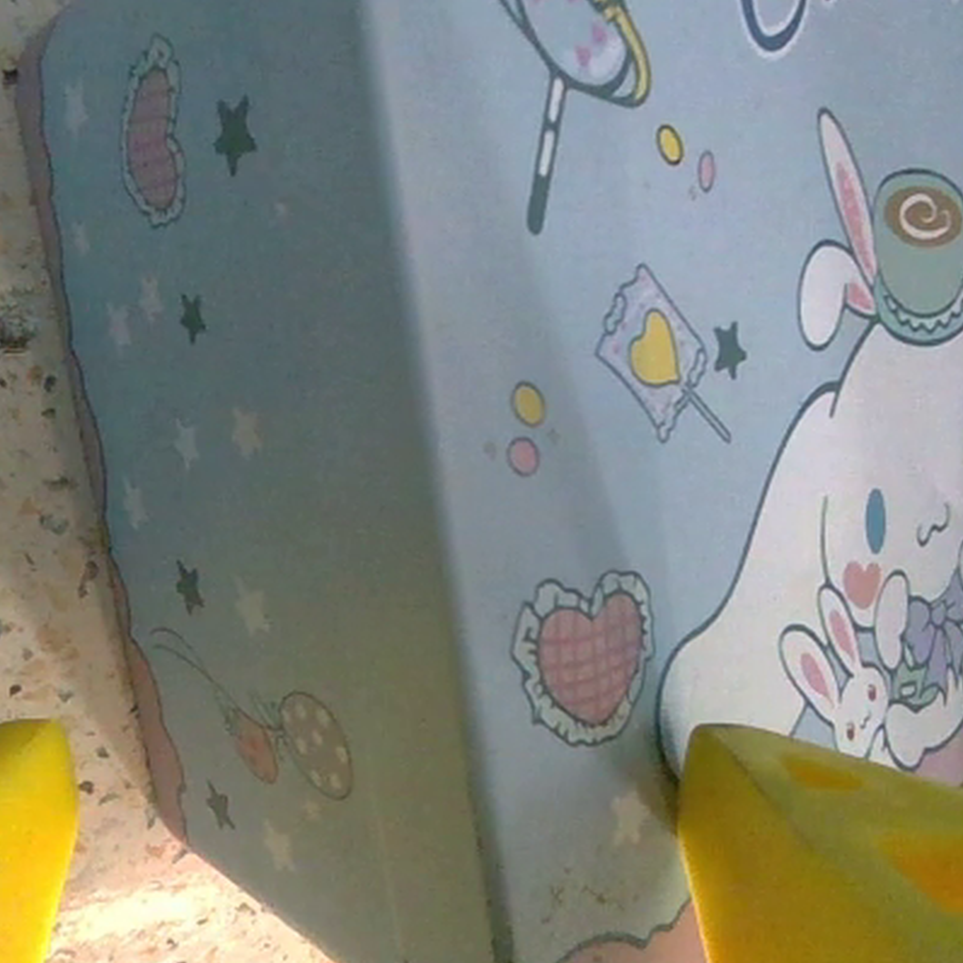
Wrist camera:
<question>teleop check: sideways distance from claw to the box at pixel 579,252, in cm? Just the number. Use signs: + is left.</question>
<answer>-1.7</answer>
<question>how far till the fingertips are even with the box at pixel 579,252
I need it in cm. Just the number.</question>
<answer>1.0</answer>
